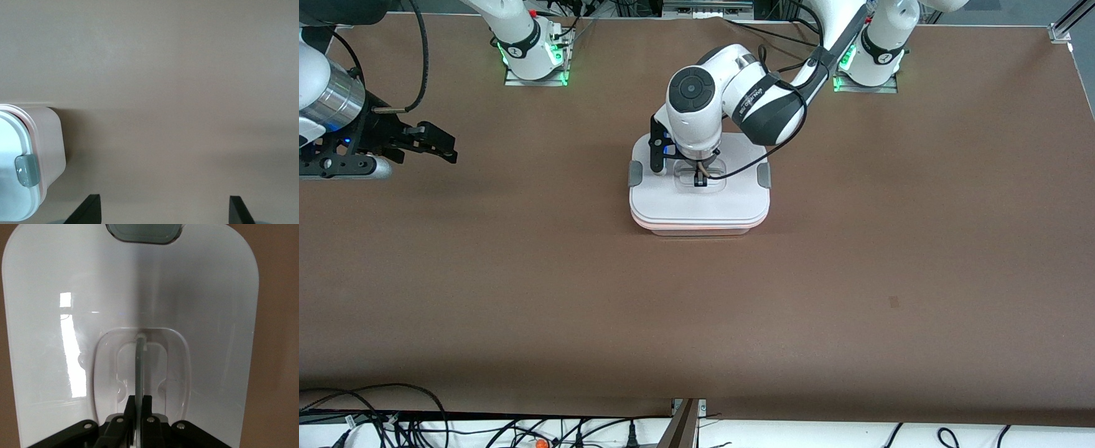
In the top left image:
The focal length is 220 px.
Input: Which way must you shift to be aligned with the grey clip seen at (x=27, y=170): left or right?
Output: Left
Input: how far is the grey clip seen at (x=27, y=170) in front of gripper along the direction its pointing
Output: 26.9 cm
